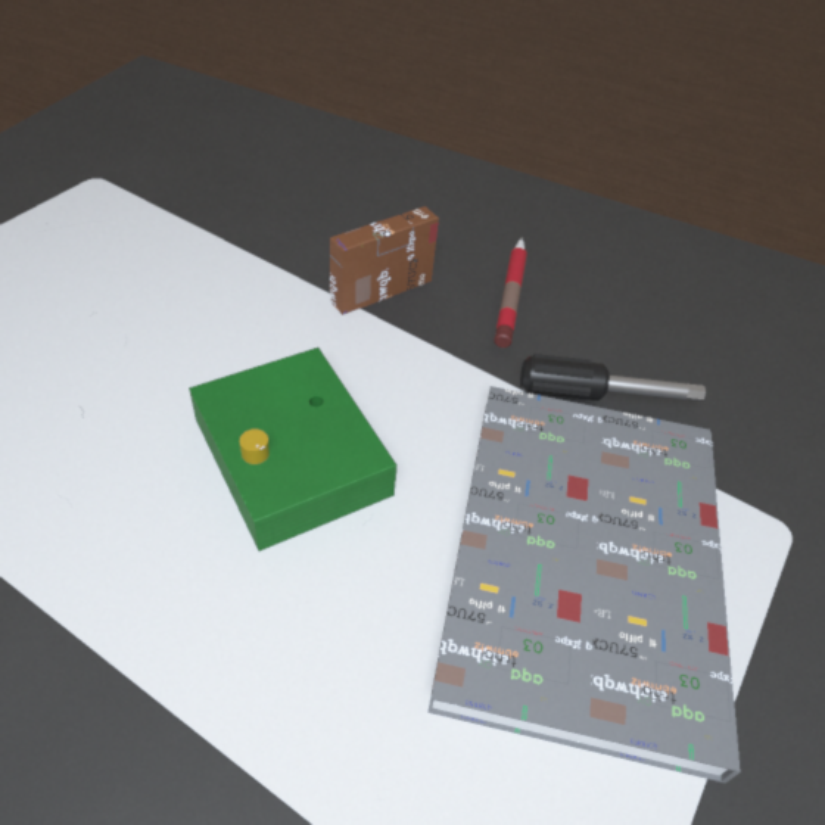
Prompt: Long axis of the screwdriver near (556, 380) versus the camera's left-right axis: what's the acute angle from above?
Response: 5°.

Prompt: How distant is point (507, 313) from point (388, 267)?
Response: 0.076 metres.

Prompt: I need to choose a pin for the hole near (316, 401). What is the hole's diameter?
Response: 0.007 metres.

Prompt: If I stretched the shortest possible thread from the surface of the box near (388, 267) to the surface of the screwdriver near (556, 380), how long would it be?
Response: 0.095 metres.

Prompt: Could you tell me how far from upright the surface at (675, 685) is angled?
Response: 90°.

